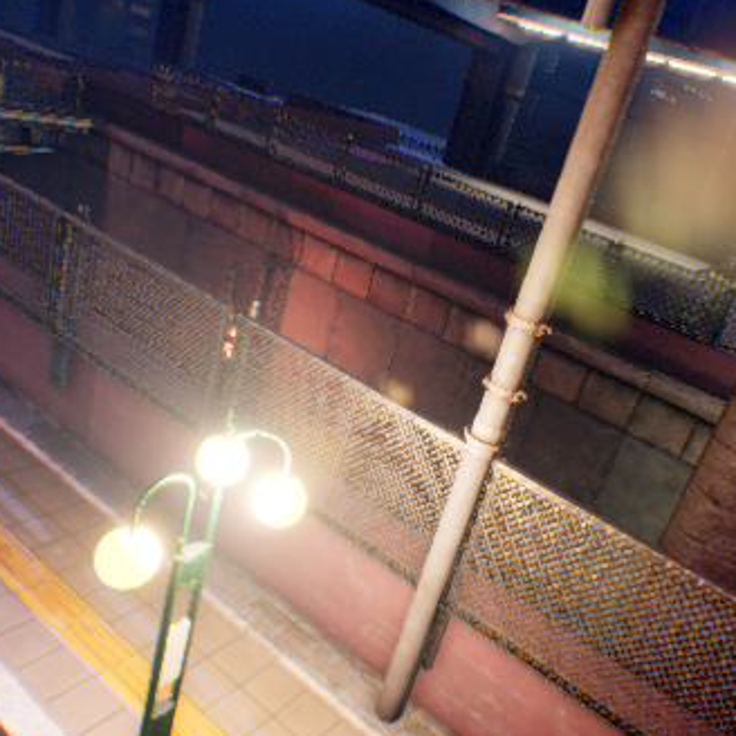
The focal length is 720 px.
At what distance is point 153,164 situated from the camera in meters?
22.4

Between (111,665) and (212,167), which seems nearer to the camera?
(111,665)

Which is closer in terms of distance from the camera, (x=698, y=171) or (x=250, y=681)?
(x=250, y=681)

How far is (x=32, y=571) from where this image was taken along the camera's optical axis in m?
5.82

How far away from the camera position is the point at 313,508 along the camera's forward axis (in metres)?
5.46

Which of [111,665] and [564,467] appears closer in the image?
[111,665]

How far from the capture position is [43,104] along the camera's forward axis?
23.6 metres

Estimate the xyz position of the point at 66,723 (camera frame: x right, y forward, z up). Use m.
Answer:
(-1.87, 4.71, -2.24)

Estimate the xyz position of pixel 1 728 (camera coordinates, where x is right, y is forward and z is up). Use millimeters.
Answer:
(-2232, 4664, -2221)

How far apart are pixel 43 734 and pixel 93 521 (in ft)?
7.02

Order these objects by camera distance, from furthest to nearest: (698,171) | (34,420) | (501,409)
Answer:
(698,171) > (34,420) > (501,409)

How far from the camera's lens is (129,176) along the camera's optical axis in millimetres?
23235

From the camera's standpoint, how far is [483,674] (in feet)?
16.3

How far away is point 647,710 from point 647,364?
11.0m

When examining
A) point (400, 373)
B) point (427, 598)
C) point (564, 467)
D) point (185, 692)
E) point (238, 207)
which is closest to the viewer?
point (427, 598)

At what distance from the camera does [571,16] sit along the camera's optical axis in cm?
2593

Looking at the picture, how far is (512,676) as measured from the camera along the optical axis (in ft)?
15.8

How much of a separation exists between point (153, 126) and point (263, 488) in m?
21.1

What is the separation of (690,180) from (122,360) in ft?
143

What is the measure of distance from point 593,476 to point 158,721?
12.7 metres

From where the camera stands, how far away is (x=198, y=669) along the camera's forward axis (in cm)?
531

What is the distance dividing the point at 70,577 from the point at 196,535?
3.56 feet

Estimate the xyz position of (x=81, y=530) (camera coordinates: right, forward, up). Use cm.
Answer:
(-240, 637, -138)
